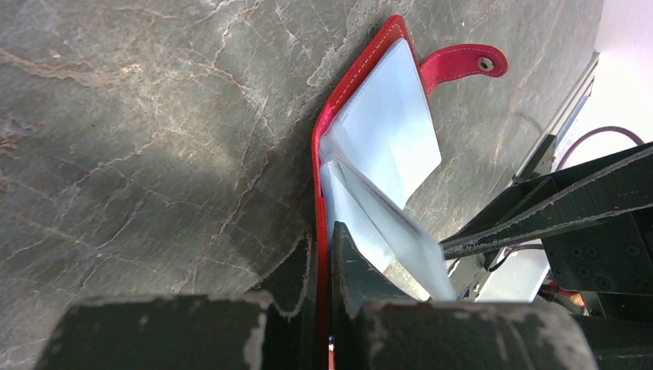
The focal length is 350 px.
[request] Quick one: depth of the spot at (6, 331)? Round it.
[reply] 9cm
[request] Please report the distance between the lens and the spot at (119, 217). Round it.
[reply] 10cm
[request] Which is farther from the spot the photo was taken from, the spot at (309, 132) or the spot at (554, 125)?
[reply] the spot at (554, 125)
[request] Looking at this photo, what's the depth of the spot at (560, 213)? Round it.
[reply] 14cm
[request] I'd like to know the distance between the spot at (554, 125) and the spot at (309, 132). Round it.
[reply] 46cm
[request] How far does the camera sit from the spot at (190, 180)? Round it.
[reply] 12cm
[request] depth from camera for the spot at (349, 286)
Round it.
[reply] 8cm
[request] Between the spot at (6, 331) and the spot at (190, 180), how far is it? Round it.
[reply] 6cm
